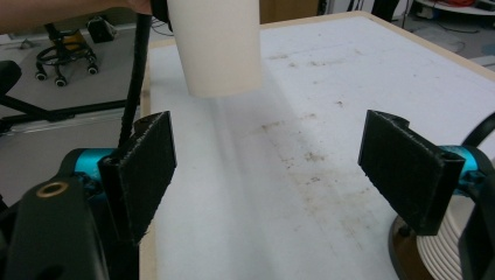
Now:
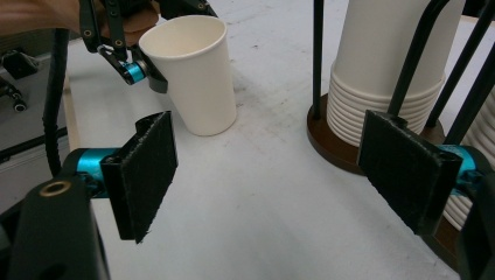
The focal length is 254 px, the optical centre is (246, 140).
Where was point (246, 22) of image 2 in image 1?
[332, 67]
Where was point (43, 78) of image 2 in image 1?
[117, 48]
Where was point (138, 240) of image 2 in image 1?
on the gripper
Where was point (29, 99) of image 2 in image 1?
[101, 65]
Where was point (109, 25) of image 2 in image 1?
hidden
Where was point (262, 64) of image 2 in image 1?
[344, 130]
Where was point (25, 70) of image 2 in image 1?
[103, 36]
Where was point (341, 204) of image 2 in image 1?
out of view
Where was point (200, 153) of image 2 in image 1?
[267, 229]
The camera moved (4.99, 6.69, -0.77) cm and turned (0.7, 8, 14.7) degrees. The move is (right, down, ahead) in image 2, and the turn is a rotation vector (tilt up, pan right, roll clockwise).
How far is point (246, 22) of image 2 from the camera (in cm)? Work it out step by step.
In image 1: (332, 67)
Lens distortion: small
Corrected for the turn = (332, 67) rotated by (-0.7, -8, -14.7) degrees = (274, 58)
Disparity in y = 58 − 22 = 36 px
Pixels from centre = 58 − 140 = -82 px
Depth = (focal length × move down − pixels from centre × move ahead) / disparity = (254 × 6.69 − (-82) × (-0.77)) / 36 = (1699.26 − 63.14) / 36 = 1636.12 / 36 = 45.4 cm
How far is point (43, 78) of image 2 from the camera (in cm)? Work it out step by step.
In image 1: (117, 48)
Lens distortion: small
Corrected for the turn = (117, 48) rotated by (-0.7, -8, -14.7) degrees = (48, 87)
Disparity in y = 87 − 78 = 9 px, too small to triangulate
Depth by eye ≈ 214.9 cm
